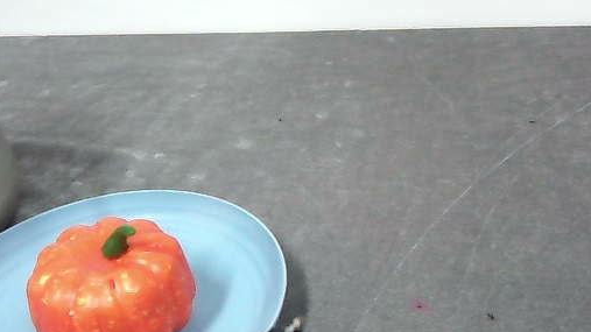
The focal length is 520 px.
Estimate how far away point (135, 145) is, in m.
0.482
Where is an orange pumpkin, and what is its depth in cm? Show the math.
Pixel: (110, 289)
Edge pixels: (32, 318), (186, 263)
Apparent span = sqrt((186 - 32)^2 + (318 - 263)^2) = 164 px
Real span ≈ 7.6 cm
Depth = focal length * real span / apparent span = 520 * 7.6 / 164 = 24.1 cm
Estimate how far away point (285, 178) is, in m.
0.415
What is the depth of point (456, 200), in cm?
37.2
